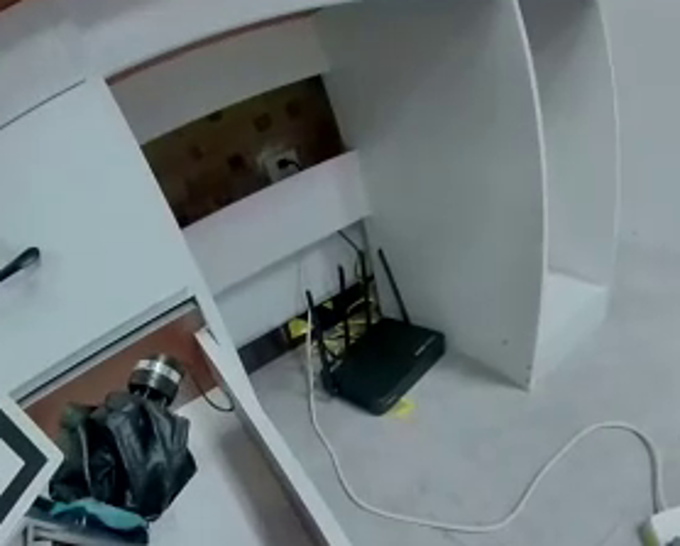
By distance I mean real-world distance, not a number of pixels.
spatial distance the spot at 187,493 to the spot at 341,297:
74.8 cm
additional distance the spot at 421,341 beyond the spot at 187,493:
54.9 cm
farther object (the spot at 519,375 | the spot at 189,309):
The spot at 519,375
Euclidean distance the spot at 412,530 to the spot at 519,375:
36.7 cm
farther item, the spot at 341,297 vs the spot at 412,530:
The spot at 341,297
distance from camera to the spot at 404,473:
60.0 cm
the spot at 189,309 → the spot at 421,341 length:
63.2 cm
